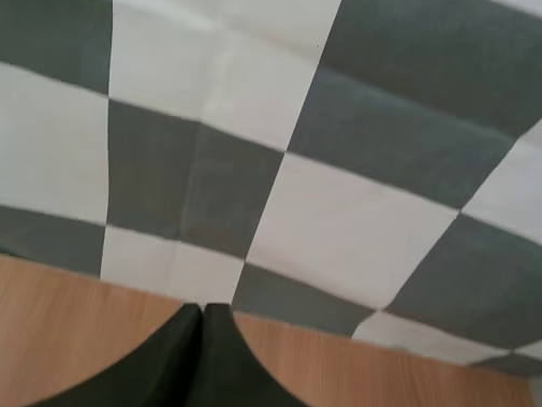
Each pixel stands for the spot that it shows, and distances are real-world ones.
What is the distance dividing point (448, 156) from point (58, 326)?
0.417m

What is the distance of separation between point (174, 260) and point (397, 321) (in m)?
0.261

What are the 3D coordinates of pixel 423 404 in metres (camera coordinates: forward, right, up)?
(0.493, 0.179, -0.237)

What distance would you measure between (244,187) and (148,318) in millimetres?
202

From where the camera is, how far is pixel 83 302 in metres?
0.457

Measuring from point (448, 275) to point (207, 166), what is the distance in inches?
9.87

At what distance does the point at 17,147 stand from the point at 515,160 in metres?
0.431

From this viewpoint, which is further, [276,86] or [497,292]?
[497,292]

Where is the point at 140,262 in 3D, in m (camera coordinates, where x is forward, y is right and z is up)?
(0.468, -0.150, -0.068)

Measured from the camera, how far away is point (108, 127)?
36.3 centimetres

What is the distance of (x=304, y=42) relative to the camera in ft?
0.972

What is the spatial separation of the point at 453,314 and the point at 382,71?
0.275m

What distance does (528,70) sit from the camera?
27.6 centimetres

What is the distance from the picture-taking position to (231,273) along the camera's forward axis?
0.471 meters

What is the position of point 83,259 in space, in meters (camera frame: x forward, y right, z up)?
(0.466, -0.216, -0.064)

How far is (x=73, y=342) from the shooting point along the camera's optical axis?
429 millimetres

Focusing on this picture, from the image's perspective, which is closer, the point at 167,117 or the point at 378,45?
the point at 378,45

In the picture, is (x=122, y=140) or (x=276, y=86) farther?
(x=122, y=140)

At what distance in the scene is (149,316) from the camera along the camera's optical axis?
0.469m

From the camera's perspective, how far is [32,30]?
31.2 centimetres

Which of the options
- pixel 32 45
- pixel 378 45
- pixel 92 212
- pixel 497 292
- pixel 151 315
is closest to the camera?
pixel 378 45

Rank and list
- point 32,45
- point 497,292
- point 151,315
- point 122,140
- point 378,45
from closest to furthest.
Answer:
point 378,45
point 32,45
point 122,140
point 497,292
point 151,315

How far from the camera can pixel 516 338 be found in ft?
1.478
